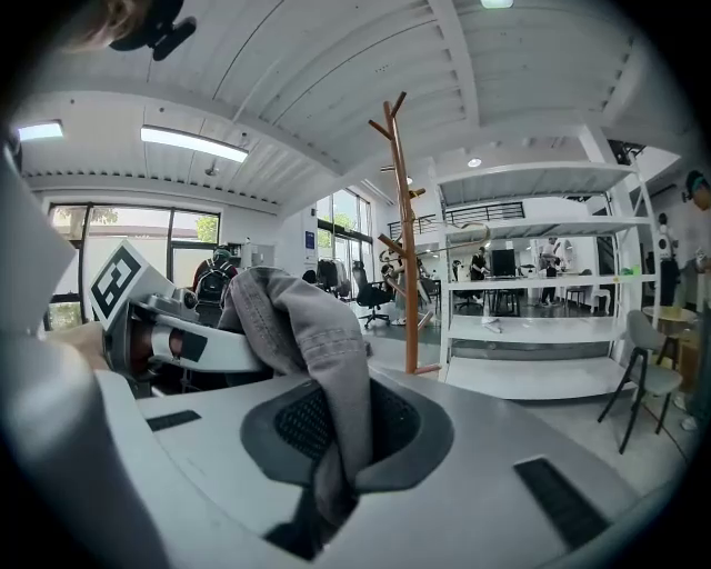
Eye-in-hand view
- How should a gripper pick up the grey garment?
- Pinch a fold of the fabric firmly and lift slowly so it doesn't snag.
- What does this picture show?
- A fisheye view of a bright indoor workspace, with a grey garment in the foreground, a wooden coat stand, white shelving, chairs and several people in the background.
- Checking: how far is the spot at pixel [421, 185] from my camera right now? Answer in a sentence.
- The spot at pixel [421, 185] lies at roughly 6.34 metres from the camera.
